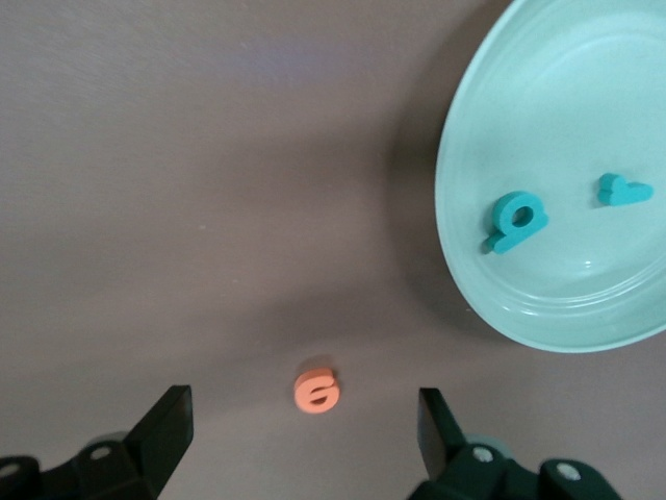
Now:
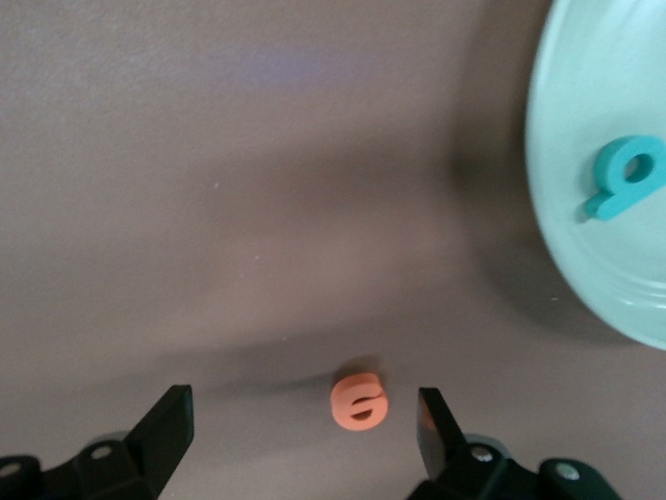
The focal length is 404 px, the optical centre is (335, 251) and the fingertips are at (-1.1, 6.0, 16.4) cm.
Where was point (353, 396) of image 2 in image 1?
[312, 386]
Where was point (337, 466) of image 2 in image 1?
[299, 441]
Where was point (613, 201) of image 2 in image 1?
[505, 240]
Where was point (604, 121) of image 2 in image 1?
[499, 180]
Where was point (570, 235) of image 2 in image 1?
[475, 263]
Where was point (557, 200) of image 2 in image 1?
[465, 236]
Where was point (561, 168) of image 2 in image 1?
[469, 213]
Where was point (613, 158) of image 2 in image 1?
[504, 208]
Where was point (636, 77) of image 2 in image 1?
[521, 149]
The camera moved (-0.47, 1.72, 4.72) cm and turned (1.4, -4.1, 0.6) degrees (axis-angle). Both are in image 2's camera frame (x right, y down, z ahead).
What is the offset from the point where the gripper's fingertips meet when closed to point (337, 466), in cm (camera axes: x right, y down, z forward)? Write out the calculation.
Same point in image 1: (299, 441)
Lens distortion: small
Corrected for the turn = (299, 441) rotated by (-1.4, 4.1, -0.6) degrees = (330, 453)
Shift in y = 453 − 466 = -13 px
Pixels from centre = 453 − 251 = 202 px
Depth = (focal length × move down − pixels from centre × move ahead) / shift = (404 × 1.72 − 202 × 4.72) / (-13) = (694.88 − 953.44) / (-13) = -258.56 / (-13) = 19.9 cm
Right of the camera = (x − centre x) × depth / focal length = (337 − 335) × 19.9 / 404 = 0.1 cm
Down from the camera = (y − centre y) × depth / focal length = (466 − 251) × 19.9 / 404 = 10.6 cm
Offset = (right, down, depth) − fingertips = (0.1, 10.6, 19.9) − (-1.1, 6.0, 16.4) = (1.2, 4.6, 3.5) cm
Between the fingers? no
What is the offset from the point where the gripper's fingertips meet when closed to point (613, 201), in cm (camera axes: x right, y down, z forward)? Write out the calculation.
Same point in image 1: (505, 240)
Lens distortion: small
Corrected for the turn = (505, 240) rotated by (-1.4, 4.1, -0.6) degrees = (540, 248)
Shift in x = 540 − 613 = -73 px
Pixels from centre = 540 − 335 = 205 px
Depth = (focal length × move right − pixels from centre × move ahead) / shift = (404 × (-0.47) − 205 × 4.72) / (-73) = (-189.88 − 967.6) / (-73) = -1157.48 / (-73) = 15.9 cm
Right of the camera ≈ 11.1 cm
Down from the camera ≈ -2.0 cm
Offset = (right, down, depth) − fingertips = (11.1, -2.0, 15.9) − (-1.1, 6.0, 16.4) = (12.2, -8.0, -0.5) cm
Between the fingers? no
